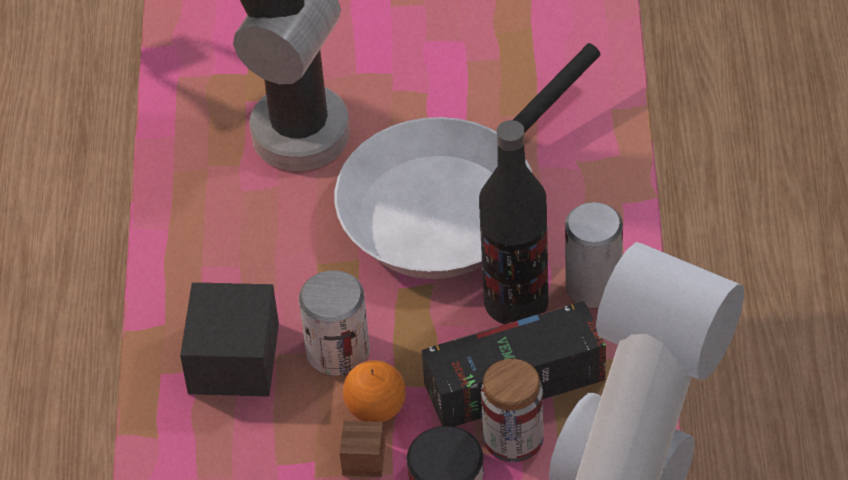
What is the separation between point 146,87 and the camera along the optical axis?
337.9 cm

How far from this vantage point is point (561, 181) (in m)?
3.25

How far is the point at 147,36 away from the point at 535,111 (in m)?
0.53

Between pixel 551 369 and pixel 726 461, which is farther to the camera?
pixel 726 461

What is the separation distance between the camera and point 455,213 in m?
3.22

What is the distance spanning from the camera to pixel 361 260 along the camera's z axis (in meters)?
3.19

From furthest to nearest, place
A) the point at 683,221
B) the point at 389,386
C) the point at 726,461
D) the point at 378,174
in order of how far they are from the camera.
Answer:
1. the point at 683,221
2. the point at 726,461
3. the point at 378,174
4. the point at 389,386

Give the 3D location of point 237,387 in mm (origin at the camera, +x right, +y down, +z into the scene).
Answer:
(-213, 168, 3055)

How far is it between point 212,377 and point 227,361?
0.123 ft

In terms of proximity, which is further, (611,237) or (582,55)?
(582,55)

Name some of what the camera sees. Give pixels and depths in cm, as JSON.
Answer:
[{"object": "pan", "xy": [431, 186], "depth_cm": 324.8}]

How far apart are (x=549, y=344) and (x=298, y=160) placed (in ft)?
1.45

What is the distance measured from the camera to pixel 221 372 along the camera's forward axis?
119.48 inches

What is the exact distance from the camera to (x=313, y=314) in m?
3.00

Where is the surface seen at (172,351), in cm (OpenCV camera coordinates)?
(-29.3, 13.0, 311.4)

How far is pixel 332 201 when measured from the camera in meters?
3.25

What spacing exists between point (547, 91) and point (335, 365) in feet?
1.50

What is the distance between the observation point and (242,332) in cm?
303.1
